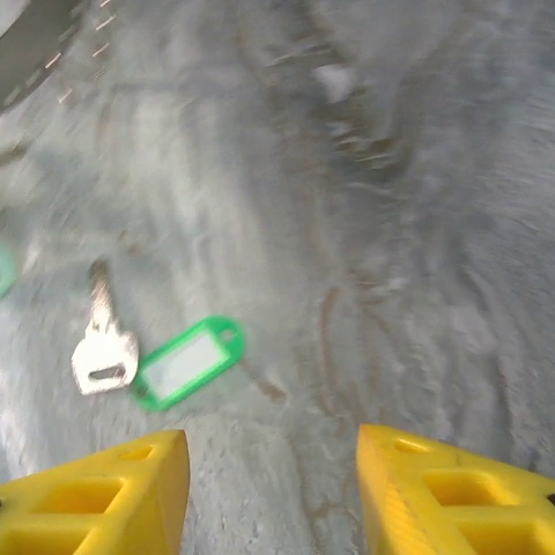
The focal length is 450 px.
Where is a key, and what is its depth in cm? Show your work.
Location: (106, 357)
Edges: (105, 263), (105, 391)
Size in pixels = 391 - 263 = 128 px
Actual size ≈ 5.2 cm
Distance from the camera = focal length × actual size / size in pixels = 450 × 5.2 / 128 = 18.3 cm
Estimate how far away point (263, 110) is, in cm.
21.4
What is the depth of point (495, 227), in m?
0.206
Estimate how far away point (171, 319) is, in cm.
18.4
